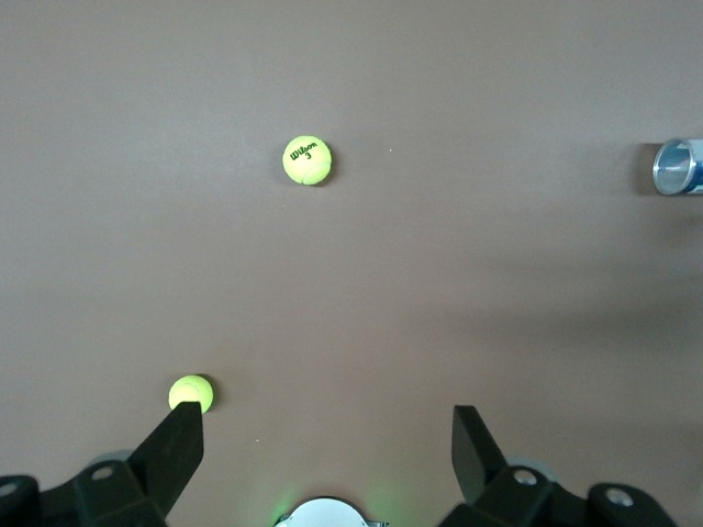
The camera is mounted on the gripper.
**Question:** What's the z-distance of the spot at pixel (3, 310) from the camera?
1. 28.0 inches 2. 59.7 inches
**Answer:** 1

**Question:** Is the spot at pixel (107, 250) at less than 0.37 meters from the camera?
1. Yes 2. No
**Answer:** 2

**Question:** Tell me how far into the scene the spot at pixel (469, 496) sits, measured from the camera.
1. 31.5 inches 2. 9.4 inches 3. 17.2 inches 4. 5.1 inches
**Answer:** 4

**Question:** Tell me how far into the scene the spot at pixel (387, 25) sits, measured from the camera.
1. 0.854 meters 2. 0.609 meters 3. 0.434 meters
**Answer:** 2

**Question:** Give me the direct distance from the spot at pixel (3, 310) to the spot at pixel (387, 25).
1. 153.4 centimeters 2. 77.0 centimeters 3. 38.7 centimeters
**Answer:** 2

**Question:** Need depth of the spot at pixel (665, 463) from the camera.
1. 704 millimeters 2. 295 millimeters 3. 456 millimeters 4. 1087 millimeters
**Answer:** 1

